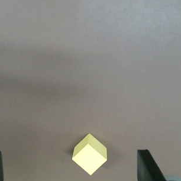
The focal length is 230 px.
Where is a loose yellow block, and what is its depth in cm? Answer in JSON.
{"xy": [90, 154], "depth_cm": 55.7}
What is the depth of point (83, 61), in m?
0.573
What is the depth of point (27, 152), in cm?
63.1
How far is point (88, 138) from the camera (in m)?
0.588
